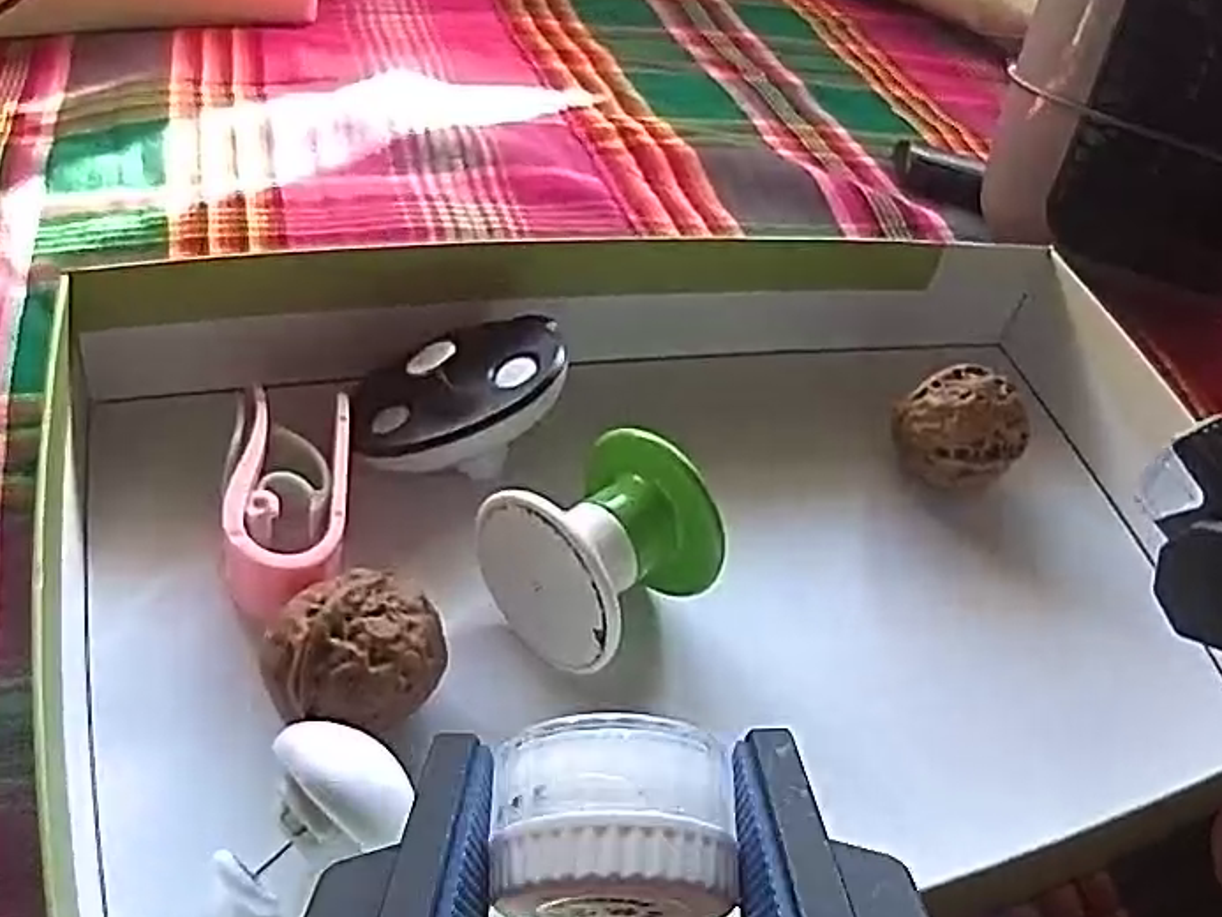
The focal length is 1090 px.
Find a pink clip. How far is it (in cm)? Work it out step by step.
Position in the image: (288, 503)
Edge pixels: (222, 504), (346, 509)
Apparent span = sqrt((346 - 222)^2 + (509 - 504)^2) = 124 px
Physical span: about 2.2 cm
Depth = focal length * physical span / apparent span = 1090 * 2.2 / 124 = 19.3 cm
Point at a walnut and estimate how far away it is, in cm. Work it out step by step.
Position in the image: (357, 646)
Edge pixels: (265, 635), (446, 661)
Apparent span = sqrt((446 - 265)^2 + (661 - 635)^2) = 183 px
Physical span: about 2.9 cm
Depth = focal length * physical span / apparent span = 1090 * 2.9 / 183 = 17.3 cm
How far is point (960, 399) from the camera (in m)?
0.226
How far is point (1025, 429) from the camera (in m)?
0.232
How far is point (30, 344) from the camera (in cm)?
21.9
